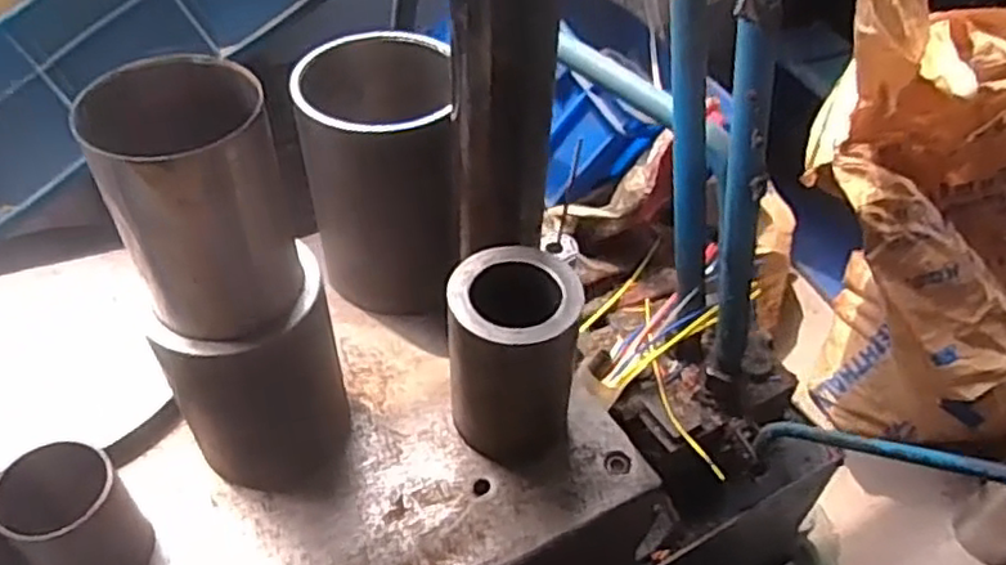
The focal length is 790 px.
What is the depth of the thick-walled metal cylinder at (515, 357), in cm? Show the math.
Opposite edges: (515, 246), (515, 469)
Actual size ≈ 15.8 cm
Apparent size = 469 − 246 = 223 px
Distance from the camera = focal length × actual size / apparent size = 790 × 15.8 / 223 = 56.0 cm
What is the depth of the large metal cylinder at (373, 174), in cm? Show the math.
Opposite edges: (368, 33), (378, 317)
Actual size ≈ 22.6 cm
Apparent size = √((378 − 368)² + (317 − 33)²) = 284 px
Distance from the camera = focal length × actual size / apparent size = 790 × 22.6 / 284 = 62.9 cm
